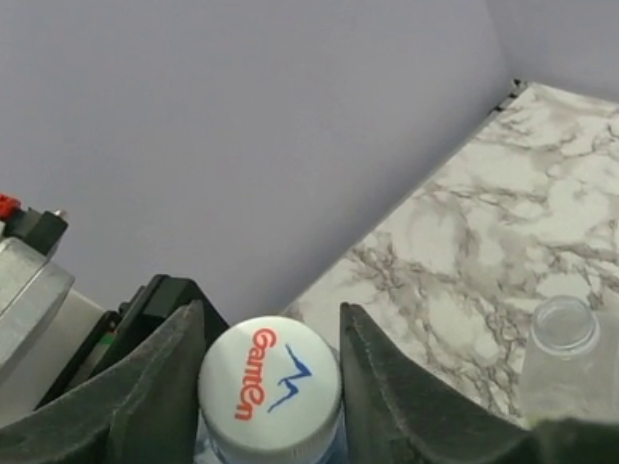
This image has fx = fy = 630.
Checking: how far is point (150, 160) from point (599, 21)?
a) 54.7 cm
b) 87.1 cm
a) 54.7 cm
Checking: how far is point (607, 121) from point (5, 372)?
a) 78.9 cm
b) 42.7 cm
a) 78.9 cm
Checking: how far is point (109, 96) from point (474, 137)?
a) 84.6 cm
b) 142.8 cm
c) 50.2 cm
c) 50.2 cm
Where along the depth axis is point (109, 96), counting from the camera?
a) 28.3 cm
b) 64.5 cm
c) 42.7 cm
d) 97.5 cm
b) 64.5 cm
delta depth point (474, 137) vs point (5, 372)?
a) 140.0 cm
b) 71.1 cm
b) 71.1 cm
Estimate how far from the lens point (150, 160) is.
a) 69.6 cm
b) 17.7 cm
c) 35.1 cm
a) 69.6 cm
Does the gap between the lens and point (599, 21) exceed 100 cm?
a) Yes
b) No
b) No
